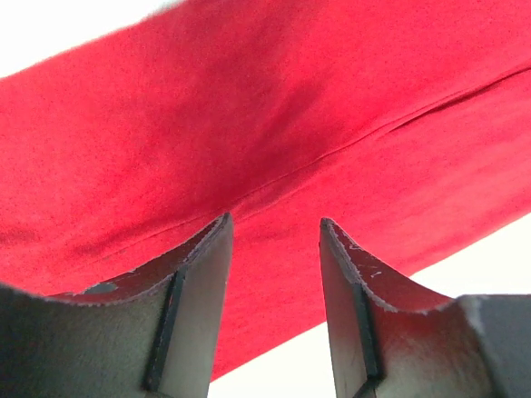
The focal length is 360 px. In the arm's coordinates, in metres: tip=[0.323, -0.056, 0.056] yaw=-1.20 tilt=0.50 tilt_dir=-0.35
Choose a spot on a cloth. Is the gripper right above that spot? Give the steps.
Cloth: at (398, 100)
Where the gripper would land: (248, 174)
Error right in the image: about 0.085 m
Error up in the image: about 0.032 m
Image right, in the arm's axes = (cos(yaw), sin(yaw)) = (cos(-1.20), sin(-1.20)) = (0.362, -0.932)
Image up, in the arm's axes = (-sin(yaw), cos(yaw)) = (0.932, 0.362)
Move = error right * image right + error up * image up = 0.085 * (0.362, -0.932) + 0.032 * (0.932, 0.362) = (0.061, -0.068) m
Target = tip + move = (0.323, -0.056) + (0.061, -0.068) = (0.384, -0.124) m
Length of the move = sqrt(0.061^2 + (-0.068)^2) = 0.091 m
Lined up (within 0.02 m)? 0.091 >= 0.02, so no
